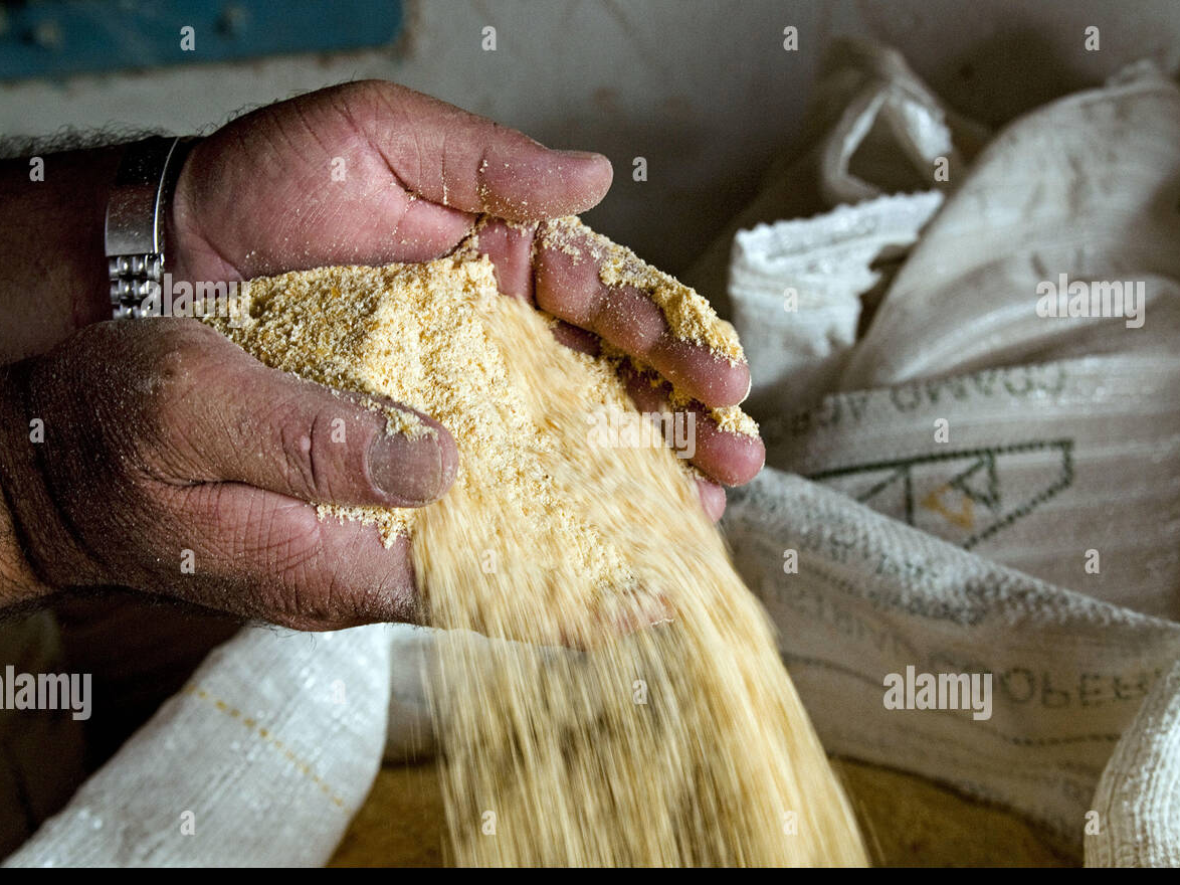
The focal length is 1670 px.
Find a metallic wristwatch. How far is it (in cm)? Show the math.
Pixel: (141, 220)
Edge pixels: (123, 318), (157, 136)
Apparent size = sqrt((157 - 123)^2 + (318 - 136)^2) = 185 px
Actual size: about 6.0 cm
Distance = focal length * actual size / apparent size = 1670 * 6.0 / 185 = 54.2 cm
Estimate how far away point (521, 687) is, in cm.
47.5
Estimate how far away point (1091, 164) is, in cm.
69.1
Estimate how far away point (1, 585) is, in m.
0.49
